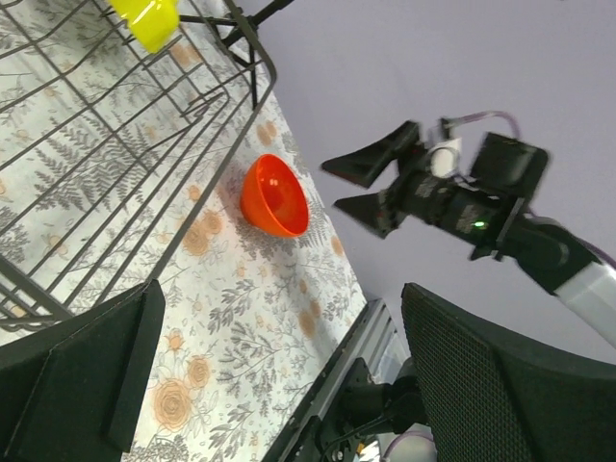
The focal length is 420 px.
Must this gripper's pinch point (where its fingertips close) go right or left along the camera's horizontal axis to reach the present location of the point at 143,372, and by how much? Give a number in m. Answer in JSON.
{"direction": "left", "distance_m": 0.041}

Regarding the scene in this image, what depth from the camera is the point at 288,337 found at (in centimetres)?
52.9

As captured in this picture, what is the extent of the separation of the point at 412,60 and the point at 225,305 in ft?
1.771

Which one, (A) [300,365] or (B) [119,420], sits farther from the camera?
(A) [300,365]

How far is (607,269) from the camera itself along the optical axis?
0.412 meters

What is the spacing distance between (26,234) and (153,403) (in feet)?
0.540

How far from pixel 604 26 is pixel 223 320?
26.72 inches

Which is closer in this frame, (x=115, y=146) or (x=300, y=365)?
(x=115, y=146)

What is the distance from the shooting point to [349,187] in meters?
0.813

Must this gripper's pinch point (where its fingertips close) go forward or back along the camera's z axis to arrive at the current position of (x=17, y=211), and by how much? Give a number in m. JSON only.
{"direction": "forward", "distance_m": 0.139}

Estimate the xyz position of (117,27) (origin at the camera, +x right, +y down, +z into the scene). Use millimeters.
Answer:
(-214, -229, 452)

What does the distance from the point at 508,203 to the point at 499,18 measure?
0.390m

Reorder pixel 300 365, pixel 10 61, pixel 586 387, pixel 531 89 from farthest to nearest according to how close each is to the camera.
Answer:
pixel 531 89, pixel 300 365, pixel 10 61, pixel 586 387

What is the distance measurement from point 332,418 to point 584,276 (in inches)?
12.87

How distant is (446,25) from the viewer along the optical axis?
693 mm

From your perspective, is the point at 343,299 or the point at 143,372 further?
the point at 343,299

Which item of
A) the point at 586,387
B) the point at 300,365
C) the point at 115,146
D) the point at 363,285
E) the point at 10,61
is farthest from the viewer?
the point at 363,285

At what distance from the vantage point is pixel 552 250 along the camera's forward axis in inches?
16.40

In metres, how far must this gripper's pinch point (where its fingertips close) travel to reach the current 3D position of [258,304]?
0.361

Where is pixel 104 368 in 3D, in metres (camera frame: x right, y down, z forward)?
(-0.050, 0.034, 0.099)

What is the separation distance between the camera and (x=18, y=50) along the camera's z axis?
0.333 metres

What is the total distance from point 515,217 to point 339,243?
0.375 meters

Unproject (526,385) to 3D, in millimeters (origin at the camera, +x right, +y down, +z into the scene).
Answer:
(38, 27, 73)

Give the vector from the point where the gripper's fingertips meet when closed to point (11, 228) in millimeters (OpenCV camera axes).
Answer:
(-200, -22, 131)

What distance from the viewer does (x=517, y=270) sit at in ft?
2.503

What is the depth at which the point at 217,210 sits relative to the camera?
494 millimetres

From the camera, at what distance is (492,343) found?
0.088m
